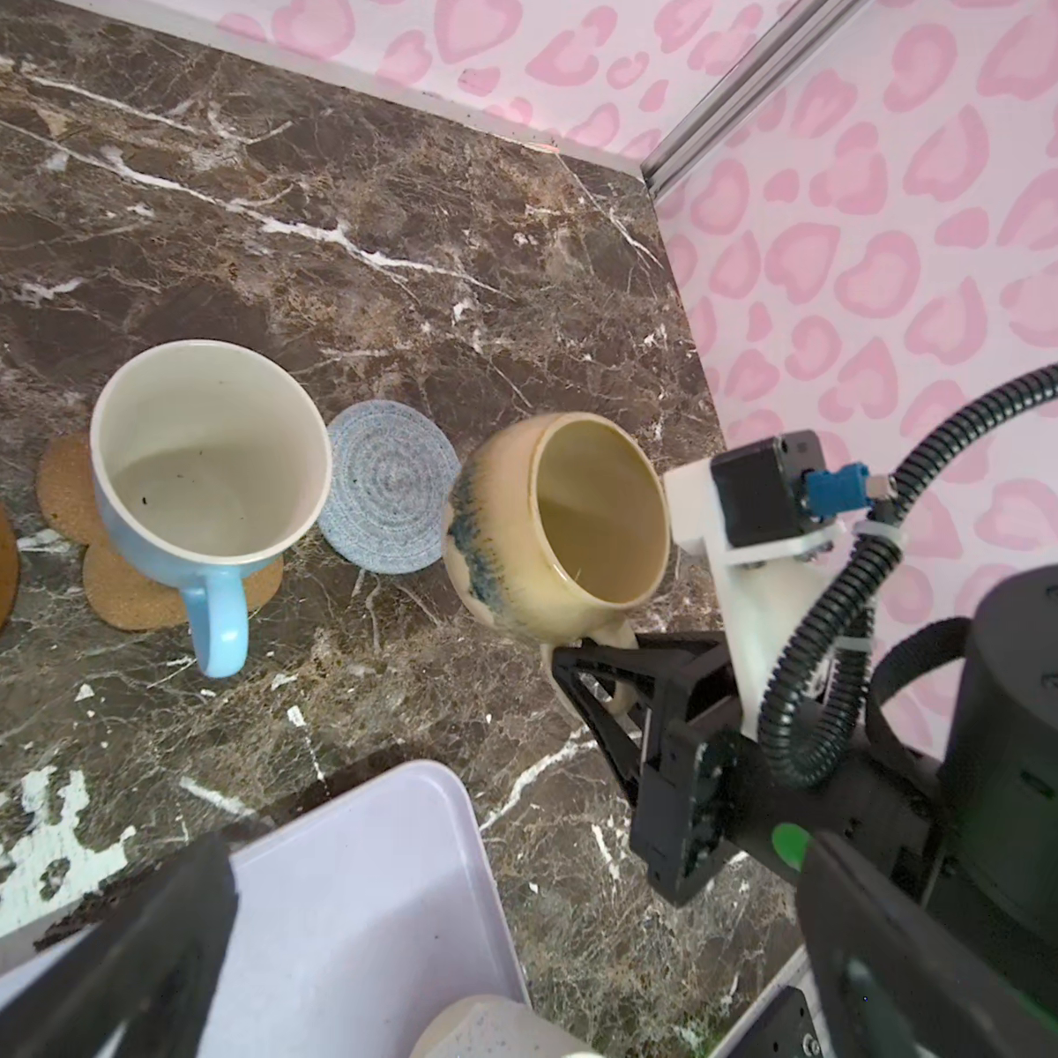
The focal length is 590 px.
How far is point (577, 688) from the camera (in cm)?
27.4
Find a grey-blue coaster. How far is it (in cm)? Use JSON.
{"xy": [394, 457], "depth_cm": 38.3}
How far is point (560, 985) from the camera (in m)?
0.366
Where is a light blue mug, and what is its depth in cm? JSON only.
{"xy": [212, 453], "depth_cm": 29.8}
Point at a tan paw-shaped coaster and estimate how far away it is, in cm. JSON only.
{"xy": [136, 604], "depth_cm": 28.5}
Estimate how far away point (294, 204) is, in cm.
39.5
